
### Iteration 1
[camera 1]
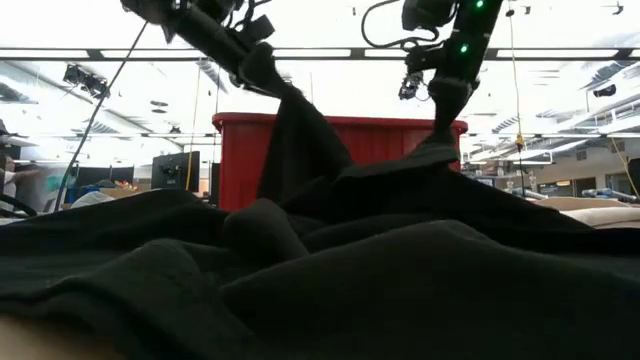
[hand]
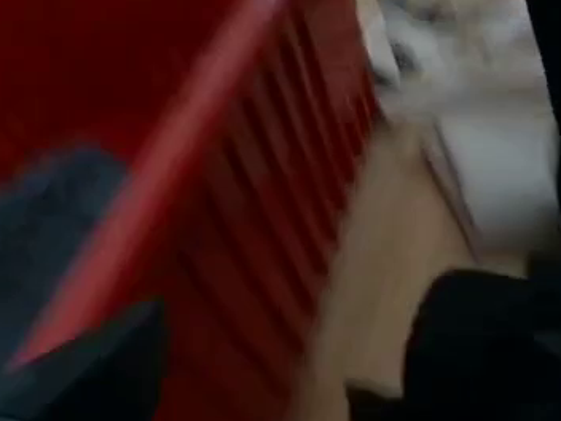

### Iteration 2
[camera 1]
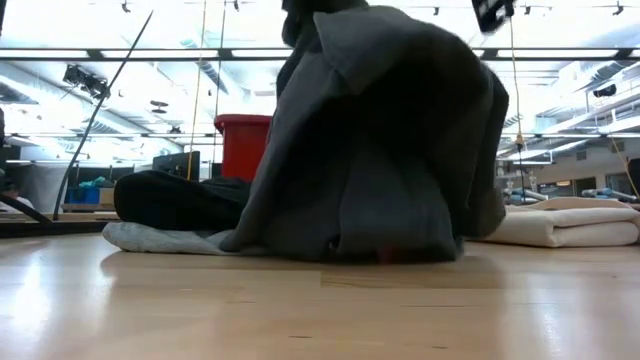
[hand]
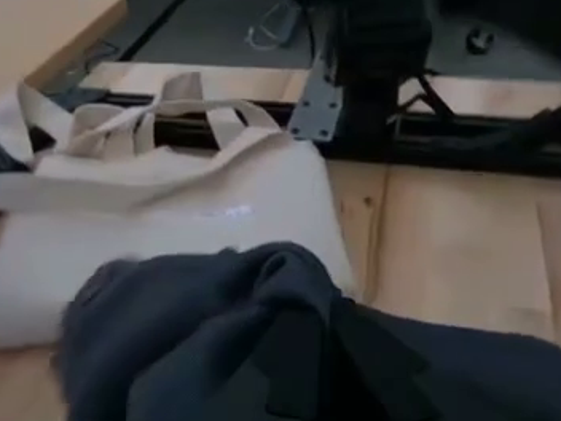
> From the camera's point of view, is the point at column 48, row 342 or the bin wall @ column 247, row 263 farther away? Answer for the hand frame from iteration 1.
My answer is the bin wall @ column 247, row 263.
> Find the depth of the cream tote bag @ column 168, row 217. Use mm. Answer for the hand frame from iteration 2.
About 458 millimetres from the camera.
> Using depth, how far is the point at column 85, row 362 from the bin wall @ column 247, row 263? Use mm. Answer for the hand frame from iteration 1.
About 183 millimetres apart.
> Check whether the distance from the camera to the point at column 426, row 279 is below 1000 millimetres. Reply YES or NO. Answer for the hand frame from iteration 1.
YES
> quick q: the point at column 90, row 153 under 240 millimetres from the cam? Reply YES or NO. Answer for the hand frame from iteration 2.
NO
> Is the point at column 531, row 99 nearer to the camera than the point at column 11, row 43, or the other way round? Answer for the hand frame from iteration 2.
The point at column 531, row 99 is in front.
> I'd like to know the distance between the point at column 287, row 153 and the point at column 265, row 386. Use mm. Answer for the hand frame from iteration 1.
Straight line: 132 millimetres.
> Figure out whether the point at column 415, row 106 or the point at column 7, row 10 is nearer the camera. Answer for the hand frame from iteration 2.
The point at column 415, row 106 sits closer.
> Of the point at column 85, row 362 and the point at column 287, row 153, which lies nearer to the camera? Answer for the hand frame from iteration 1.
The point at column 85, row 362 is the nearer one.
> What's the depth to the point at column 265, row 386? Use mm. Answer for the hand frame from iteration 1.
It's roughly 279 millimetres from the lens.
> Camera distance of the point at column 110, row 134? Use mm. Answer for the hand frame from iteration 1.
603 millimetres, roughly.
